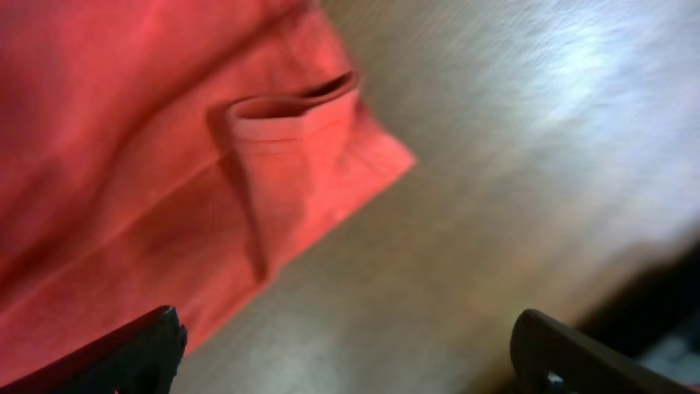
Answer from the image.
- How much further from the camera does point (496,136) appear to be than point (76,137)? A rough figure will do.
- 3 cm
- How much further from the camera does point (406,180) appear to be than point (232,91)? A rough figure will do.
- 5 cm
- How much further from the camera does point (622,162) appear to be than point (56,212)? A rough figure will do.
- 4 cm
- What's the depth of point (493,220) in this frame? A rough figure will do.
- 18 cm
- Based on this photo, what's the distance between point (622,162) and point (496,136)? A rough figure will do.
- 7 cm
